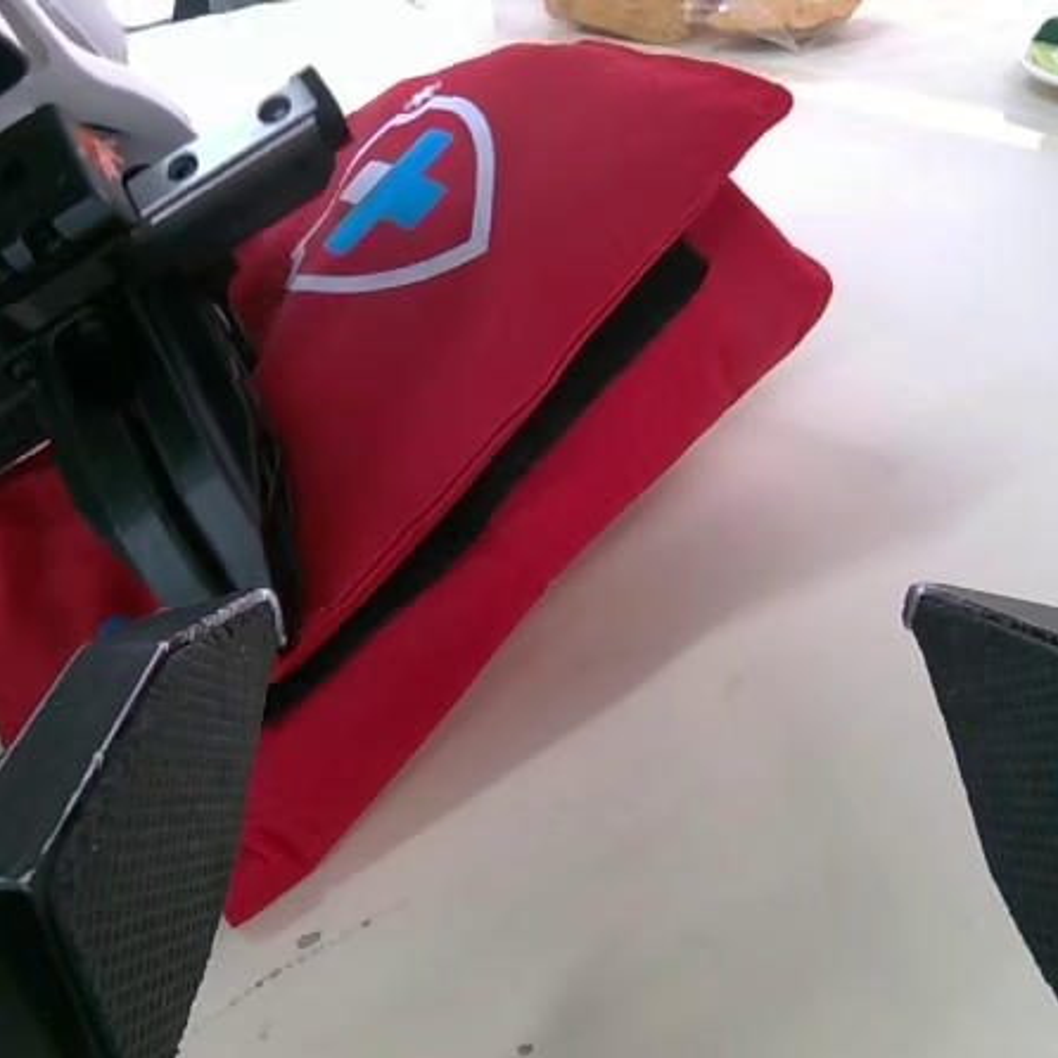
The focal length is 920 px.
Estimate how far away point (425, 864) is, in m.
0.151
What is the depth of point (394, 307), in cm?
18.4
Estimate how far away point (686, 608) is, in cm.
18.8
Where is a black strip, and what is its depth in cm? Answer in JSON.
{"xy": [677, 273], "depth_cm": 18.1}
